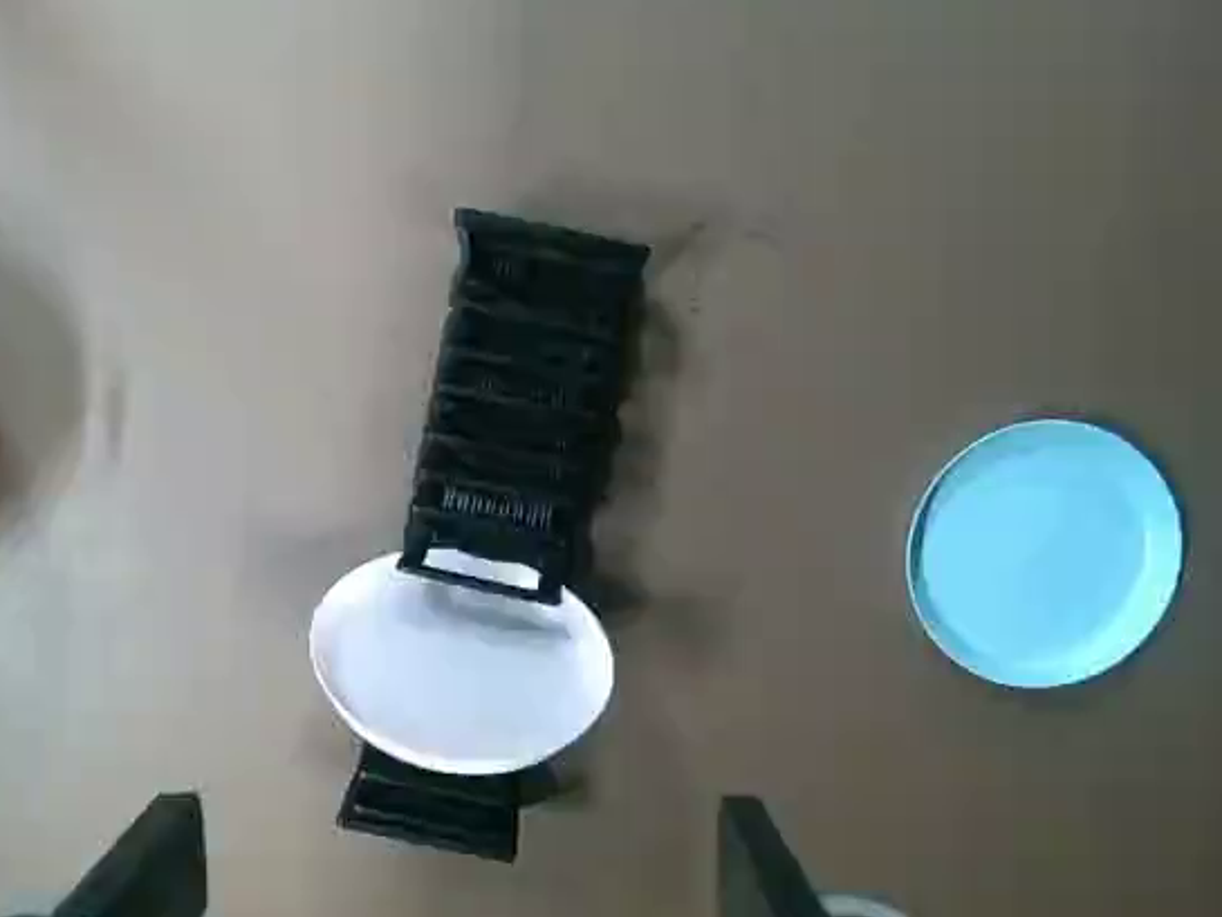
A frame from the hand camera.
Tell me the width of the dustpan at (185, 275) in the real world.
no dustpan in view

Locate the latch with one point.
no latch in this image

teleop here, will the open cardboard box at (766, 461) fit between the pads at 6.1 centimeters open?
no open cardboard box visible

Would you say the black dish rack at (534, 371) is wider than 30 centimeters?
no

